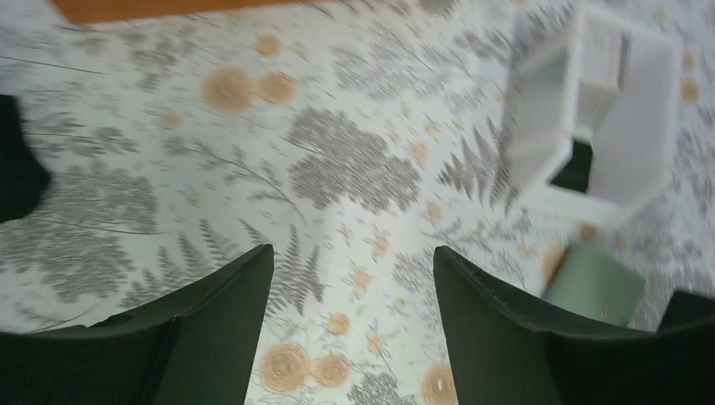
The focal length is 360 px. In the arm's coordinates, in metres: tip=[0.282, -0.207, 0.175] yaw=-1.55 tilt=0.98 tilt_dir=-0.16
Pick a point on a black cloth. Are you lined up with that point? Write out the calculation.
Black cloth: pixel (23, 173)
Where the gripper would land, going straight down: (306, 243)
Gap right in the image ≈ -0.207 m
Gap up in the image ≈ 0.051 m
Image right, in the arm's axes = (cos(yaw), sin(yaw)) = (cos(-1.55), sin(-1.55)) = (0.021, -1.000)
Image up, in the arm's axes = (-sin(yaw), cos(yaw)) = (1.000, 0.021)
Move = gap right · image right + gap up · image up = -0.207 · (0.021, -1.000) + 0.051 · (1.000, 0.021) = (0.047, 0.208) m
New position = tip + move = (0.282, -0.207) + (0.047, 0.208) = (0.329, 0.001) m
Distance to move = √(0.047² + 0.208²) = 0.213 m
Lined up (within 0.02 m)? 0.213 ≥ 0.02, so no
